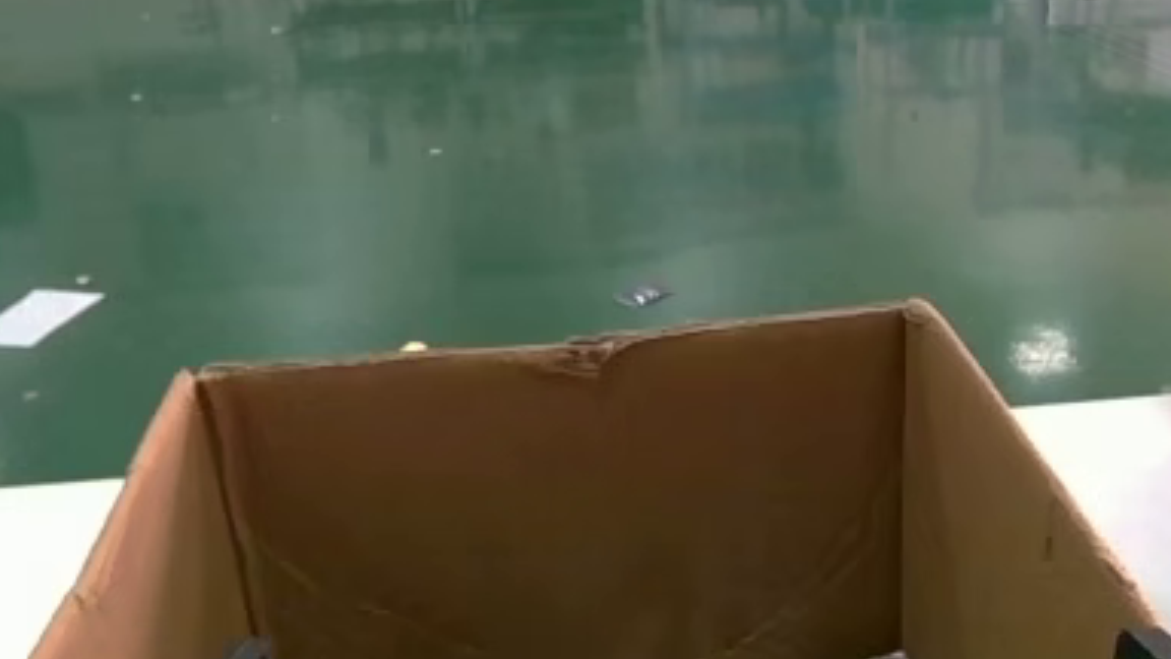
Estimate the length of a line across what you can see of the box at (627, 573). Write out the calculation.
True size ≈ 25.4 cm
Opposite edges: (105, 532), (1148, 614)
Size in the image = √((1148 - 105)² + (614 - 532)²) = 1046 px
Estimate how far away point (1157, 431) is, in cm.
59.1
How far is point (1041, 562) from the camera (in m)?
0.299
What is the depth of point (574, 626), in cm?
41.3
